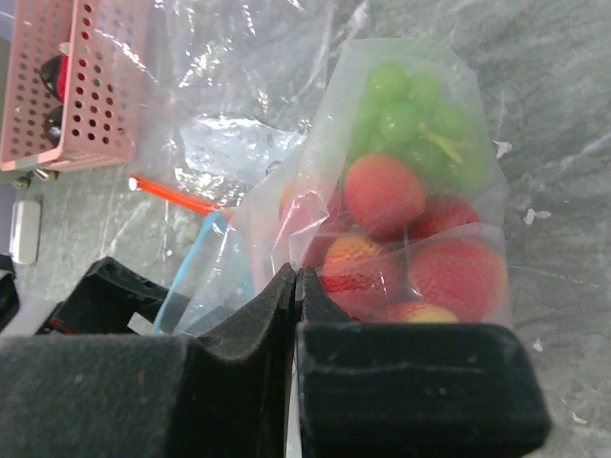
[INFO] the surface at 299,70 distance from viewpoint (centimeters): 30.3
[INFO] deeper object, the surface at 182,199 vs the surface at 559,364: surface at 182,199
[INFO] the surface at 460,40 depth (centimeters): 22.8
